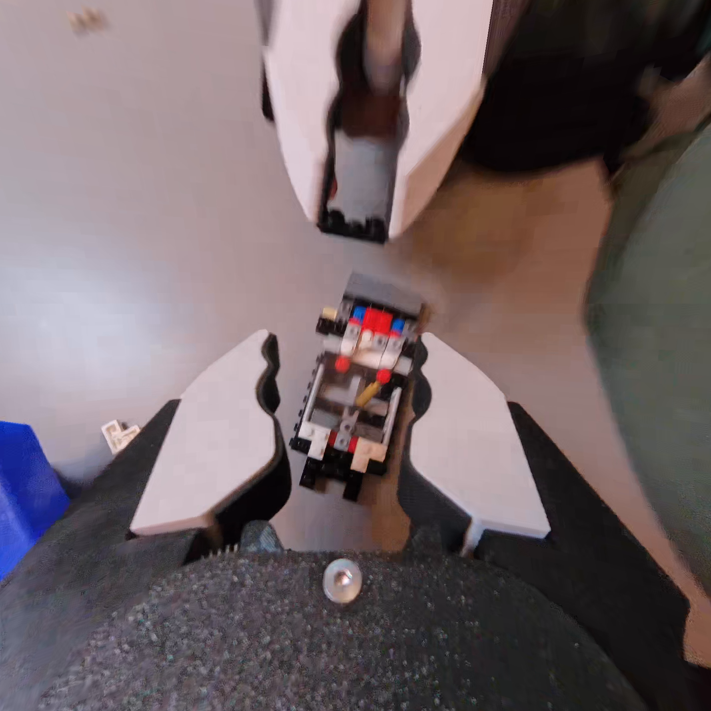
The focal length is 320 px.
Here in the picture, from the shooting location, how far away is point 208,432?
0.255ft

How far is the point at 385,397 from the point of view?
0.621 ft

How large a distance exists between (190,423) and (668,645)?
0.314ft

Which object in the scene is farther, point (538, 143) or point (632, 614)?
point (538, 143)

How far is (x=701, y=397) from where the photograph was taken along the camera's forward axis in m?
0.17

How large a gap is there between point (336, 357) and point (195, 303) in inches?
3.67

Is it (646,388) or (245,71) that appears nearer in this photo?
(646,388)

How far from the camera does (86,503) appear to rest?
0.199 feet

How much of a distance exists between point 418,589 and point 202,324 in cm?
18.4

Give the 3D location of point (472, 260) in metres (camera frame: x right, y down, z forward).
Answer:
(0.080, -0.065, 0.224)

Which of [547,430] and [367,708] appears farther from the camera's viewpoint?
[547,430]

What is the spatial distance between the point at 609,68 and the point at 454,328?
21.4cm

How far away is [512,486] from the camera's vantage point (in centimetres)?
6.8

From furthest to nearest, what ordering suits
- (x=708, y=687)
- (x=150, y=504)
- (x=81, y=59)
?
1. (x=81, y=59)
2. (x=708, y=687)
3. (x=150, y=504)

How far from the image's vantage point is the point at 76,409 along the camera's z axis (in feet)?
0.56

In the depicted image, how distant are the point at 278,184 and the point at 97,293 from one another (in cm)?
13.4

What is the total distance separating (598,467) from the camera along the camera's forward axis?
7.79 inches

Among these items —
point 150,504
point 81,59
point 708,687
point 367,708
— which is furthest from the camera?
point 81,59

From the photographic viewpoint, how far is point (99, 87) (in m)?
0.22

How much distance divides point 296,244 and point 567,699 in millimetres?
218

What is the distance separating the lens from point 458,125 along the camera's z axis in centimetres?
11.1

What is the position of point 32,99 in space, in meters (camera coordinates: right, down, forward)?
(-0.221, -0.174, 0.216)

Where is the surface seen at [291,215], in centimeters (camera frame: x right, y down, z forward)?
(-4.4, -9.5, 21.7)
